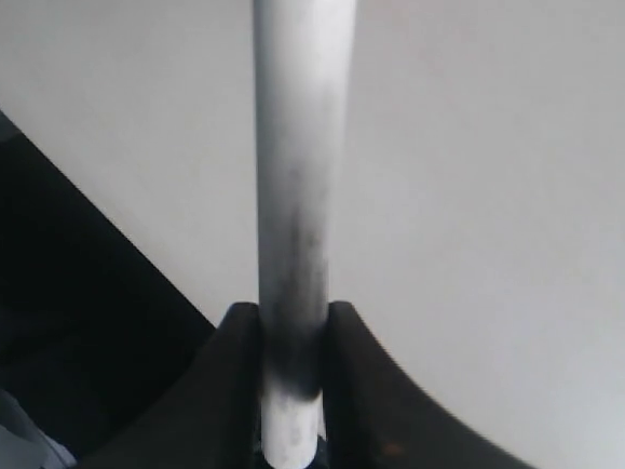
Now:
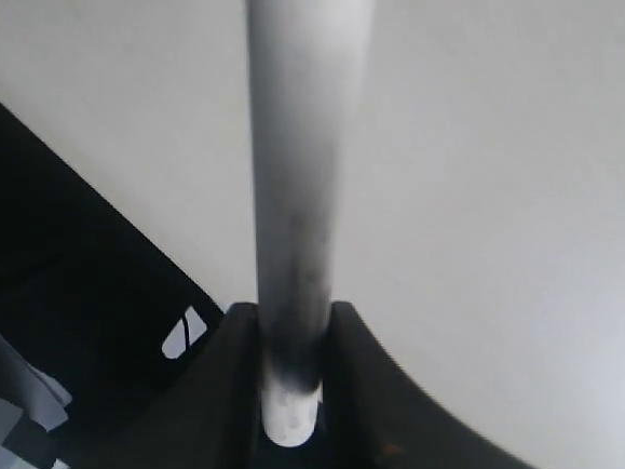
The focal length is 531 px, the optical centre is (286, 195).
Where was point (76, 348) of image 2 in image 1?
[88, 419]
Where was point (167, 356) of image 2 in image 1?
hidden
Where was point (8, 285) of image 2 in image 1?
[39, 350]
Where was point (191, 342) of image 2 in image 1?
hidden
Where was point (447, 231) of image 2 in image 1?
[422, 278]
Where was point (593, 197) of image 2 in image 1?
[529, 247]
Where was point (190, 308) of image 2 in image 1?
hidden
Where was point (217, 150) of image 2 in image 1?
[241, 215]
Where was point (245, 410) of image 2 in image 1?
on the gripper
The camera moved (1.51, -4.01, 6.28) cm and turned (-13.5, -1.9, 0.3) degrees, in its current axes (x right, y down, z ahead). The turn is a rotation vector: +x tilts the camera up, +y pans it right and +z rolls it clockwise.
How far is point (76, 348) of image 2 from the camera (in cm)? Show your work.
Same point in image 1: (88, 419)
Lens distortion: small
Without the rotation = (88, 419) rotated by (13.5, 1.9, -0.3) degrees = (121, 282)
Shift in y = 282 - 348 = -66 px
Pixels from centre = 282 - 195 = 87 px
Depth = (focal length * move down - pixels from centre * move ahead) / shift = (531 * (-4.01) - 87 * 6.28) / (-66) = (-2129.31 - 546.36) / (-66) = -2675.67 / (-66) = 40.5 cm
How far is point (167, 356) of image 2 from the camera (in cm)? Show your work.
Same point in image 1: hidden, so can't triangulate
Depth ~ 43.6 cm
